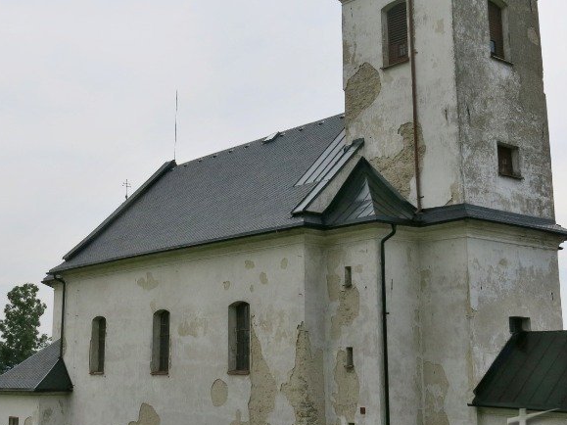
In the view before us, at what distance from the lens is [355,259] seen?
17327mm

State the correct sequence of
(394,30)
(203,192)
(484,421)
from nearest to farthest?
(484,421)
(394,30)
(203,192)

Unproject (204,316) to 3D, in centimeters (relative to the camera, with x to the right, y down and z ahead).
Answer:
(-197, 258, 2011)

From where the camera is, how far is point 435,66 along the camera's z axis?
1809cm

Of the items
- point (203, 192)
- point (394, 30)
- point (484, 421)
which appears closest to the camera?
point (484, 421)

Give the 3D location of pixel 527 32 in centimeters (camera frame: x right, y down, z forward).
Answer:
(613, -451, 1980)

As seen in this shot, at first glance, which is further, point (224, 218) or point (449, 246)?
point (224, 218)

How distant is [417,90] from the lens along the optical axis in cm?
1844

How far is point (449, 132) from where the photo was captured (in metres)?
17.7

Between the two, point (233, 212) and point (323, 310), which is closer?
point (323, 310)

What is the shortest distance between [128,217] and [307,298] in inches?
436

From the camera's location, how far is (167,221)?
936 inches

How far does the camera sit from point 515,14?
19.6 metres

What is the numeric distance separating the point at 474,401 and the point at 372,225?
4.06m

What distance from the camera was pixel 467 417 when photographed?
641 inches

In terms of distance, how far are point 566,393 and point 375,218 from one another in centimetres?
491

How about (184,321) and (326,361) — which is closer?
(326,361)

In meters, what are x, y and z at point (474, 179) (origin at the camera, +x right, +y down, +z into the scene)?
(4.23, -0.73, 17.65)

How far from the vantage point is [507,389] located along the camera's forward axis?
16.0m

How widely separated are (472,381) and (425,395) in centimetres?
117

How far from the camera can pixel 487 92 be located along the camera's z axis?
60.1 ft

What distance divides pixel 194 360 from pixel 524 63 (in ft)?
36.1

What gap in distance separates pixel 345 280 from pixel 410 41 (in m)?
5.86
